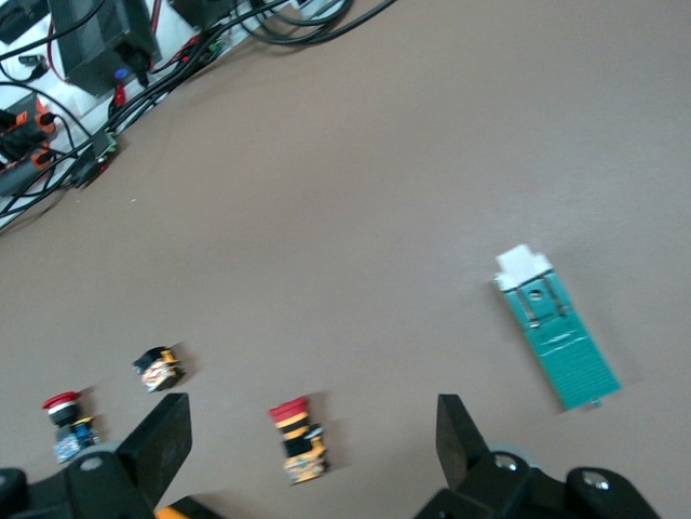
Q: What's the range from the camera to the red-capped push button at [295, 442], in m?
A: about 0.400 meters
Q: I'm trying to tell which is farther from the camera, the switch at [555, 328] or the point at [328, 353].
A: the point at [328, 353]
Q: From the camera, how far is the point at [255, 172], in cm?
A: about 48.7 centimeters
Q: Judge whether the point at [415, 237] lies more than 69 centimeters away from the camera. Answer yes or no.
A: no
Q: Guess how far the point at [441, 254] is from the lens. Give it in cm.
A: about 40.1 centimeters
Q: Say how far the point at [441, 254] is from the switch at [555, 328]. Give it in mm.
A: about 120 millimeters
